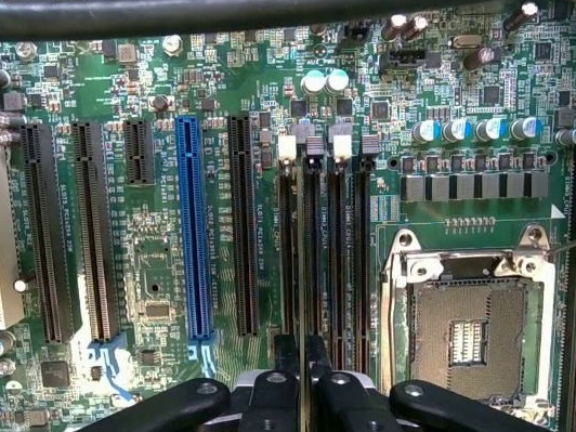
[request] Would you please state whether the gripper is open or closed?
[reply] Closed, or very nearly so
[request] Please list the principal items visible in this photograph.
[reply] Motherboard, expansion slots, memory slots, CPU socket, capacitors, black gripper, black cable
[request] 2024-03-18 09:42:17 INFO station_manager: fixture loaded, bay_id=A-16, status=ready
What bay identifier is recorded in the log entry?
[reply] A-16
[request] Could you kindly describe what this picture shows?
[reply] The picture shows a green circuit board with several long slots and an empty processor socket, with a black gripper reaching in from the bottom edge.
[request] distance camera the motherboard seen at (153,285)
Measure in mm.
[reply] Close to 179 millimeters.
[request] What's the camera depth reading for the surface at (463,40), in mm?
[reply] Estimated at 177 millimeters.
